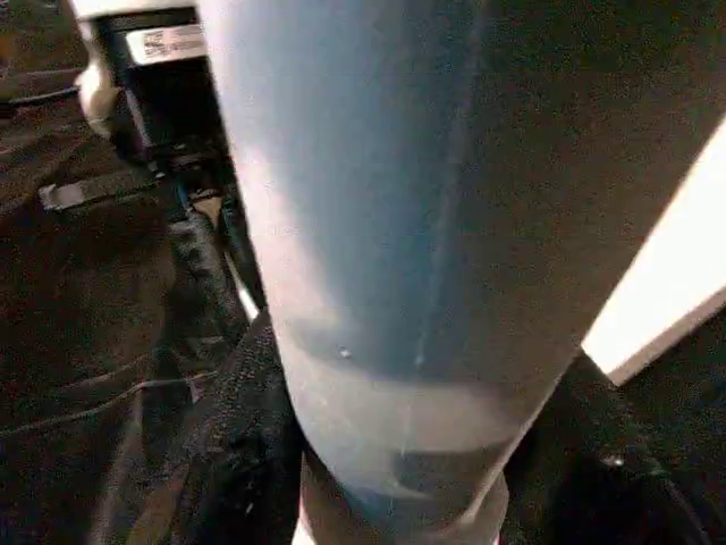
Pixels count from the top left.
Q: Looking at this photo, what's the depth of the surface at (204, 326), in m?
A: approx. 0.24 m
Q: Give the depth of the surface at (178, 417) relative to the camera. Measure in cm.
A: approx. 20 cm
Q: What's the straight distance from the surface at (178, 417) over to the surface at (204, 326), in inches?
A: approx. 2 in
